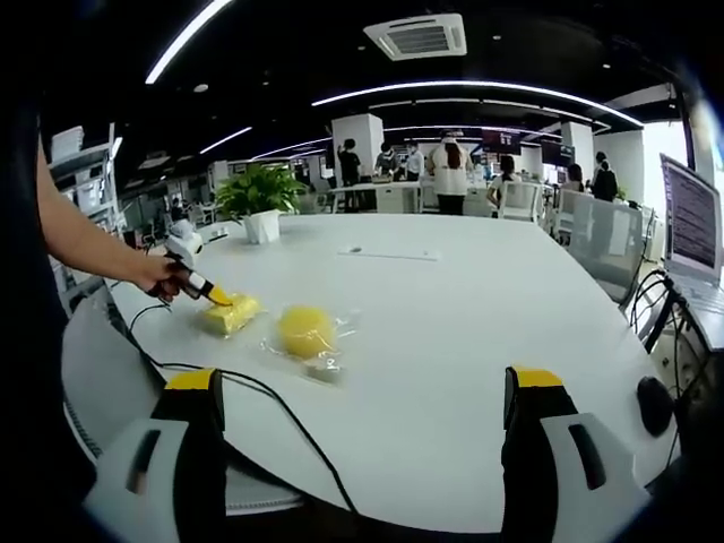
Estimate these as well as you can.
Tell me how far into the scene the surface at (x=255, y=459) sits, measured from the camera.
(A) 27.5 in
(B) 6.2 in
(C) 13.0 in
B
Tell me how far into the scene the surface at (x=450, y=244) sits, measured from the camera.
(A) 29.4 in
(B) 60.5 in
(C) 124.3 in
A
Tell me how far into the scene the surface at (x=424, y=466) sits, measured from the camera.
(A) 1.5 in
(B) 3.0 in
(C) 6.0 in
C
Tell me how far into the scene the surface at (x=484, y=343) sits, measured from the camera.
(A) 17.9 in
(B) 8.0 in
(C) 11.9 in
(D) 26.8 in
C
